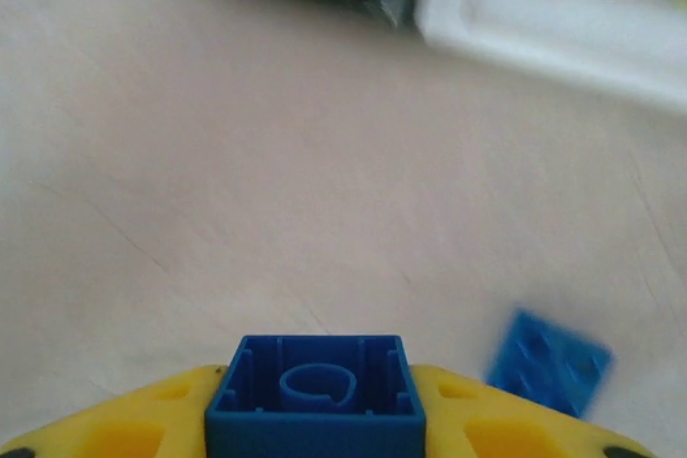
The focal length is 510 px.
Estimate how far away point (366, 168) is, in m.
0.21
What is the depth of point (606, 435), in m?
0.07
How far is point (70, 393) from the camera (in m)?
0.25
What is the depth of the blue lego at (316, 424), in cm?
7.0
